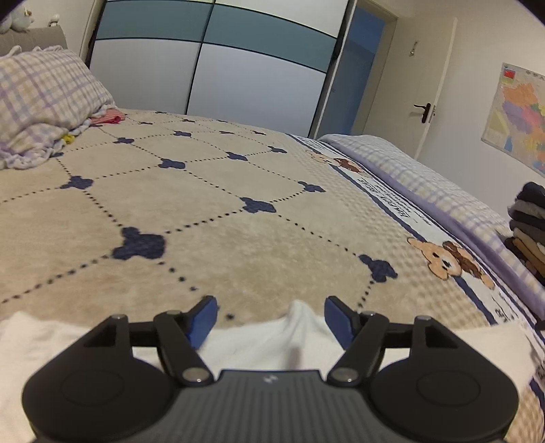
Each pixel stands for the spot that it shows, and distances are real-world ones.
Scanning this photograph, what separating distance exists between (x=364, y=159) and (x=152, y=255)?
0.993m

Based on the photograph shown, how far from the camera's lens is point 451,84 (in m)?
1.389

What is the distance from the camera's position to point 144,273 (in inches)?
8.47

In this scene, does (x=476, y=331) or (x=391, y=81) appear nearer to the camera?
(x=476, y=331)

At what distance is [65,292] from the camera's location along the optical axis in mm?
165

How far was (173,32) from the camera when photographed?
1.103 meters

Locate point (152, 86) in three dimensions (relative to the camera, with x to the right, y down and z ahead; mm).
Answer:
(-750, -974, 1272)

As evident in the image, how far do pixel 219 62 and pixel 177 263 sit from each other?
156.3cm

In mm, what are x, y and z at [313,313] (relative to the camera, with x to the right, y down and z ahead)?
(40, 69, 228)

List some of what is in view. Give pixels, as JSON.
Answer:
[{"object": "checked lilac pillow", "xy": [41, 106]}]

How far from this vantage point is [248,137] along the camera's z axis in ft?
2.858

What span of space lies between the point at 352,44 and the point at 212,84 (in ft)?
8.212

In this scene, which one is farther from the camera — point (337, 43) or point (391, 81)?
point (391, 81)

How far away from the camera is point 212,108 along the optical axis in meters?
1.452

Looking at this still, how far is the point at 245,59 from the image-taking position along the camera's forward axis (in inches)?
51.82

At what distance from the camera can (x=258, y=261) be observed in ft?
0.918

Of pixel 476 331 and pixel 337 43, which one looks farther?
pixel 337 43

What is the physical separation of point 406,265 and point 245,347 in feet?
0.997
